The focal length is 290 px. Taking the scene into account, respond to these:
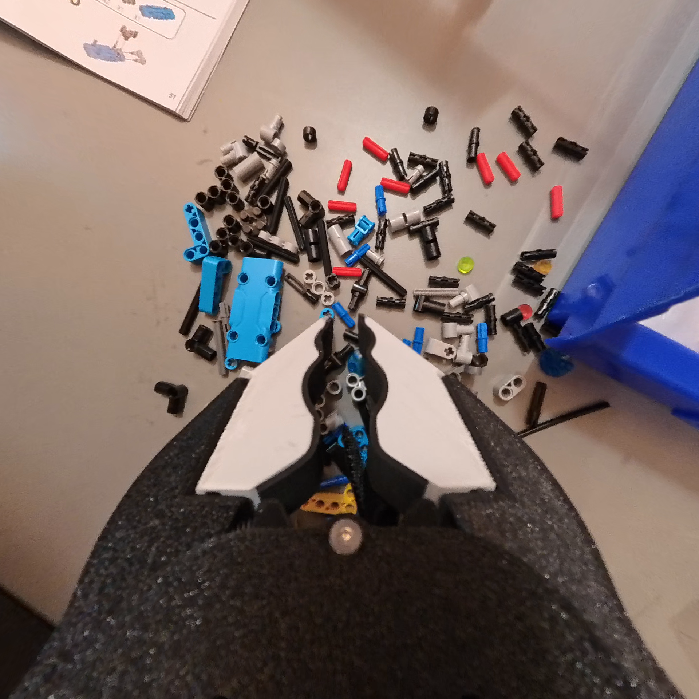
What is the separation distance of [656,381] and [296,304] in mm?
158

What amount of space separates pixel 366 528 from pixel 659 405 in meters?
0.183

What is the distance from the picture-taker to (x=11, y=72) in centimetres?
17.8

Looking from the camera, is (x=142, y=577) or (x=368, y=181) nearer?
(x=142, y=577)

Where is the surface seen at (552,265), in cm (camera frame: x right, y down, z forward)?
(10.7, -4.4, 15.5)

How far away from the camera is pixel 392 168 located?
0.530ft

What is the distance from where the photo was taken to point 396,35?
16.1cm

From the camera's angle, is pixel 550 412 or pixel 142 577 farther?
pixel 550 412

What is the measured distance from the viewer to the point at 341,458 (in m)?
0.157

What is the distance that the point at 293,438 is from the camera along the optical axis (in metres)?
0.074

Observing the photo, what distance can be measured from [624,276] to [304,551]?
0.132m

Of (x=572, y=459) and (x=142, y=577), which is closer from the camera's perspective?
(x=142, y=577)

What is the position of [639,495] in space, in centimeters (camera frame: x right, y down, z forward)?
(14.9, 7.5, 15.1)

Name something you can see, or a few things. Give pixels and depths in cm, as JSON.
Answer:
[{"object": "blue pin", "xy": [344, 316], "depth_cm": 16.0}]

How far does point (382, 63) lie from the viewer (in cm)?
16.1

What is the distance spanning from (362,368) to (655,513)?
6.58 inches

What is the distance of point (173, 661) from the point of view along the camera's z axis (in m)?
0.039

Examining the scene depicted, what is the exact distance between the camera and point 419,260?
160mm
